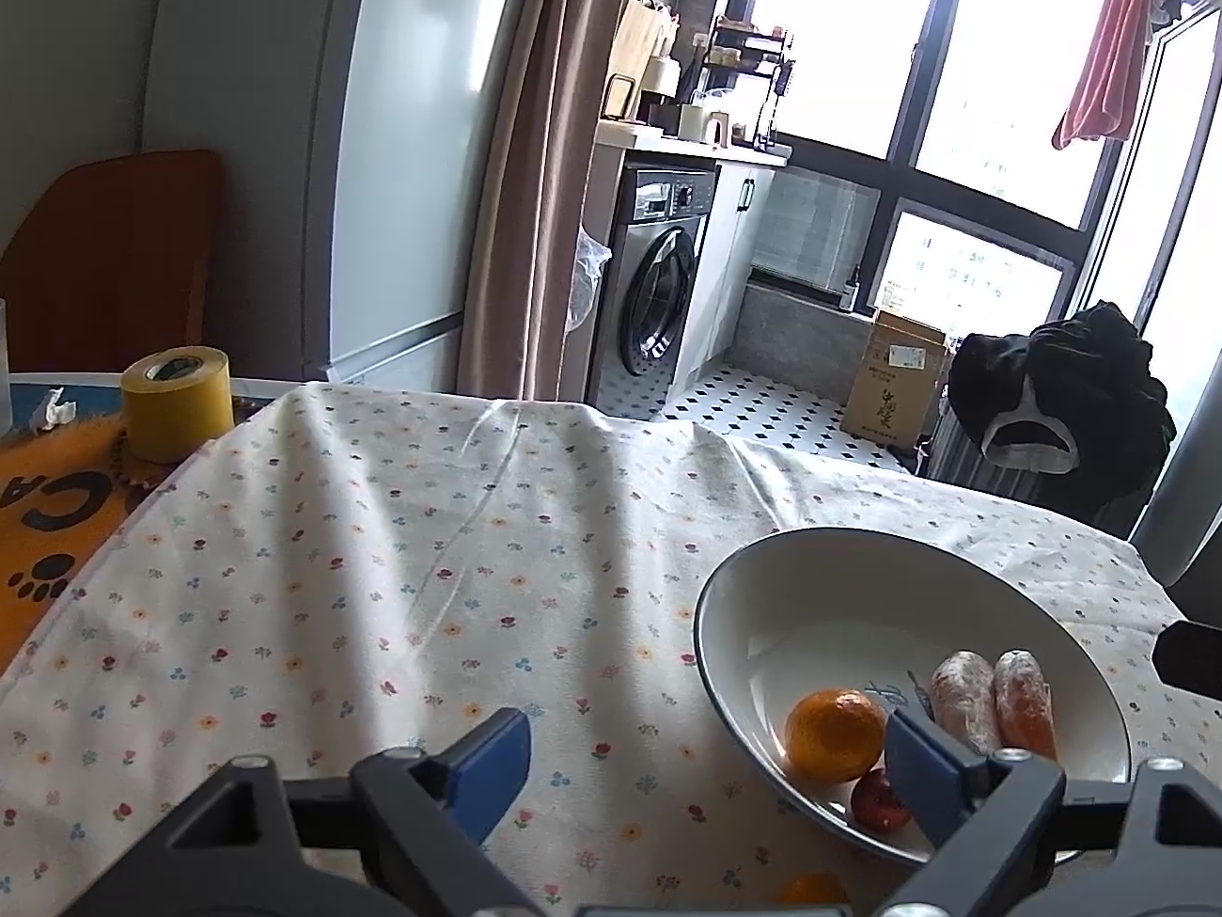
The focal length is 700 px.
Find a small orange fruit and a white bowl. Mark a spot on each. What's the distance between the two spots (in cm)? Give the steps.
Small orange fruit: at (837, 729), depth: about 25.0 cm
White bowl: at (805, 609), depth: about 33.7 cm
Offset in the image plane: about 3.8 cm
Depth offset = 33.7 - 25.0 = 8.7 cm
Distance = sqrt(offset in the image plane^2 + depth offset^2) = sqrt(3.8^2 + 8.7^2) = 9.5 cm
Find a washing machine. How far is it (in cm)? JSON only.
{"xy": [664, 207], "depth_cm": 163.6}
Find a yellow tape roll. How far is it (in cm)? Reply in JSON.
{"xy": [179, 398], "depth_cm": 32.7}
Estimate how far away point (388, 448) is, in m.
0.408
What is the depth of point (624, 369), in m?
1.837
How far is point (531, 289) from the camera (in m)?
1.132
